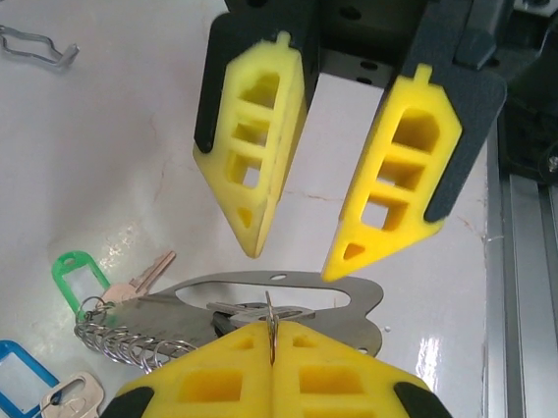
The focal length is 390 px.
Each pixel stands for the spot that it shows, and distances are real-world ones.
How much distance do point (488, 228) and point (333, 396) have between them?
0.824 feet

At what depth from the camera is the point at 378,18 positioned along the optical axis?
108 millimetres

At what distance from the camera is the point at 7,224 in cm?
23.0

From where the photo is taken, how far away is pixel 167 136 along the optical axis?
0.968 ft

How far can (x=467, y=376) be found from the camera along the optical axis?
0.675 ft

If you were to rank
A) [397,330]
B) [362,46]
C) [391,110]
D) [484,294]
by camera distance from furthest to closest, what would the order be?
[484,294], [397,330], [362,46], [391,110]

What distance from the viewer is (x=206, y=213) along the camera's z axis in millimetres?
253

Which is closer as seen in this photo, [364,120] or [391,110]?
[391,110]

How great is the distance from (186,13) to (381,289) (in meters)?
0.371

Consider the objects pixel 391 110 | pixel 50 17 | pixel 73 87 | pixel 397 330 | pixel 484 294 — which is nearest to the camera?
pixel 391 110

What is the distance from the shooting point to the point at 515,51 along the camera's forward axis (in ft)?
0.367

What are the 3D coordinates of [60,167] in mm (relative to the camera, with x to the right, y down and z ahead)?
(-153, -29, 264)

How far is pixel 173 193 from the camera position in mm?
261

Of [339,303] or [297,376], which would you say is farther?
[339,303]

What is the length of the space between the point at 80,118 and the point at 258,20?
0.823 ft

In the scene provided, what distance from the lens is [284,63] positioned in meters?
0.100

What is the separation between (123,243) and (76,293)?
0.126ft

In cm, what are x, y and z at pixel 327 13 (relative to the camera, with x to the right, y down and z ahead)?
(1.4, -5.8, 11.3)

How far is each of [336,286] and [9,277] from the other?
0.606ft

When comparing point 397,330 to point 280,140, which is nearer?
point 280,140

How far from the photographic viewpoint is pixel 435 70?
9.4cm

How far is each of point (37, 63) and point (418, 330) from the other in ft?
1.234

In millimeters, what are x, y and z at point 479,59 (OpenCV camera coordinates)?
(48, -36, 92)
